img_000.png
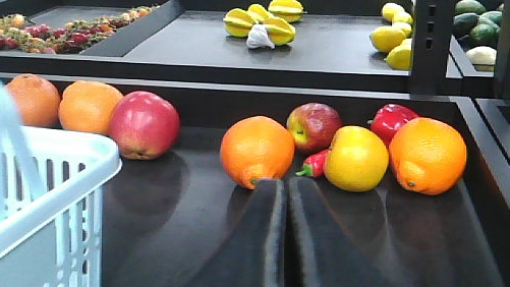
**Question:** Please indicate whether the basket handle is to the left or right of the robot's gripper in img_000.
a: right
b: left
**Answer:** b

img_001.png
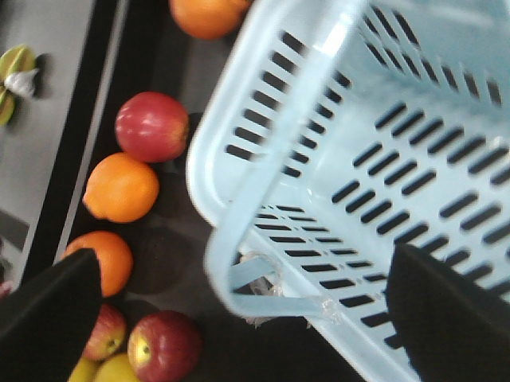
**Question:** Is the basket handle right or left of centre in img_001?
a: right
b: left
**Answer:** a

